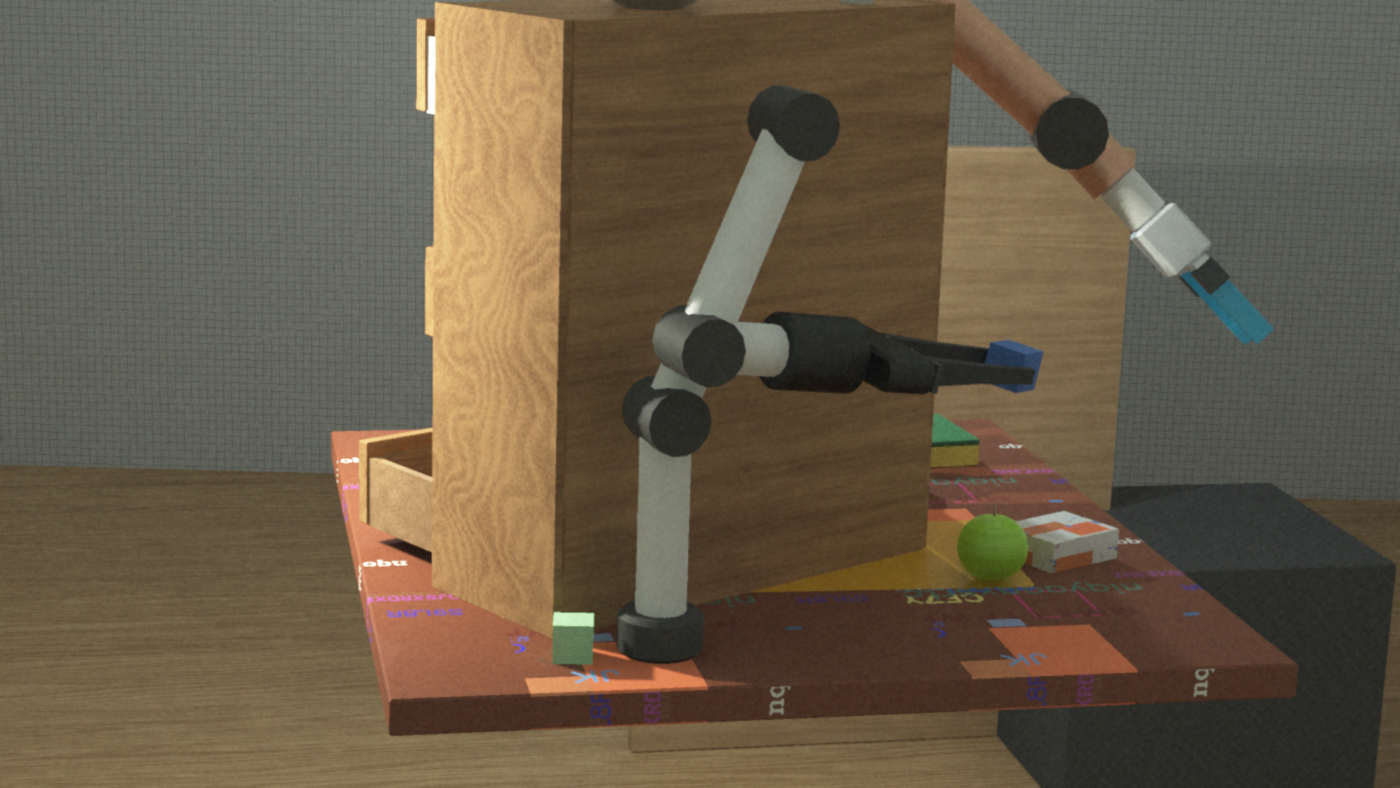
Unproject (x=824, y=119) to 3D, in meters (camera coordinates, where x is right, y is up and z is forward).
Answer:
(0.096, 0.211, 1.910)

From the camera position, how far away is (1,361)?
577.2cm

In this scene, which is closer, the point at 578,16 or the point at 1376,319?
the point at 578,16

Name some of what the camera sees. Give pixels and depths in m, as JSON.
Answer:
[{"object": "block", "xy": [573, 638], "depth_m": 1.950}]

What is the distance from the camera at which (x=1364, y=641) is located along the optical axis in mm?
4027

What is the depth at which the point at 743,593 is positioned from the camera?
2.14 meters

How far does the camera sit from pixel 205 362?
18.960 feet

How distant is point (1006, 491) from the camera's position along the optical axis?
8.164 feet

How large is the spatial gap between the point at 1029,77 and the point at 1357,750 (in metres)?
2.04

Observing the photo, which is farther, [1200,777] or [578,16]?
[1200,777]

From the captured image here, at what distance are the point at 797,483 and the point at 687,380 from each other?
0.27 metres

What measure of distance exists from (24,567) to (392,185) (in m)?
1.24

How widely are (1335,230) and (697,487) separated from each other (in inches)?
156.54

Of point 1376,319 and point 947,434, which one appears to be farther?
point 1376,319

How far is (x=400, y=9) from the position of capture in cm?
559.5

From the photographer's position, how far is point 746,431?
6.906 ft

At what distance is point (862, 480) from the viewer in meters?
2.21

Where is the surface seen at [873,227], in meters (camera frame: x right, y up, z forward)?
(0.151, 0.145, 2.158)
